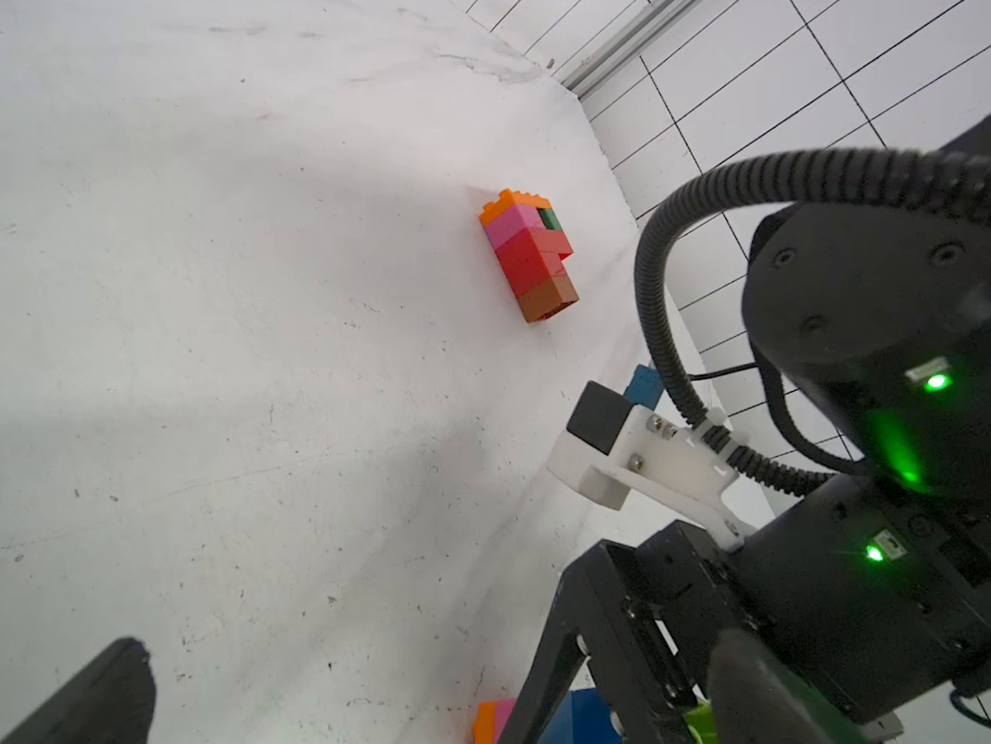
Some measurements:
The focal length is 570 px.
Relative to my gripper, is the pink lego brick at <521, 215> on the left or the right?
Right, no doubt.
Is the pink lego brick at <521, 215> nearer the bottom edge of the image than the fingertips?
No.
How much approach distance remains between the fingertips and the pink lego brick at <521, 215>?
Roughly 345 mm ahead of the tips.
